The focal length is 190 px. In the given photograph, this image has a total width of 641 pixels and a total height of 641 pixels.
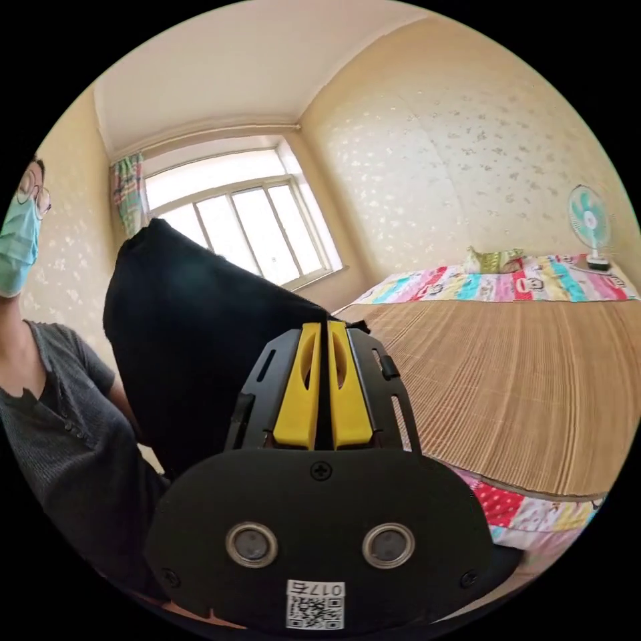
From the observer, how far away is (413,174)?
1.537m

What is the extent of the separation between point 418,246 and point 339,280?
119.2cm

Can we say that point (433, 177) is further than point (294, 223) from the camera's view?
No

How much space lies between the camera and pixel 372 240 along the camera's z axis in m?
2.481

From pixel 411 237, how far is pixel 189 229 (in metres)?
2.758

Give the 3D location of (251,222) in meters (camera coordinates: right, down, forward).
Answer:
(-0.924, -1.400, 2.170)

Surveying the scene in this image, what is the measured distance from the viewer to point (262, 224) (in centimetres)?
225.2

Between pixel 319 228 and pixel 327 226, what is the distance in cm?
16.5

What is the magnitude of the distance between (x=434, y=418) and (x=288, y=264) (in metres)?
2.448

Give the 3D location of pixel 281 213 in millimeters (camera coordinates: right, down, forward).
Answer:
(-572, -1669, 2402)

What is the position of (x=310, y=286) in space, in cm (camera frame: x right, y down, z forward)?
(-13.9, -54.6, 245.0)

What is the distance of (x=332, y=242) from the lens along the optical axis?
2.599 metres

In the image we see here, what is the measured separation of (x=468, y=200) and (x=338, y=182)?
1.833 meters

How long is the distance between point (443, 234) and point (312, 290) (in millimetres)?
1782

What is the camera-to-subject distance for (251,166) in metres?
2.063

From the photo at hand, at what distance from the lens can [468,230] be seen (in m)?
1.442

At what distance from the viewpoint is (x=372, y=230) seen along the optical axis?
7.851ft

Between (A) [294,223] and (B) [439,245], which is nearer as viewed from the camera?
(B) [439,245]

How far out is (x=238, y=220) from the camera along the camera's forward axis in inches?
81.05

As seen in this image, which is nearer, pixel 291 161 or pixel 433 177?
pixel 433 177

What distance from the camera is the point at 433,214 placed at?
1658mm
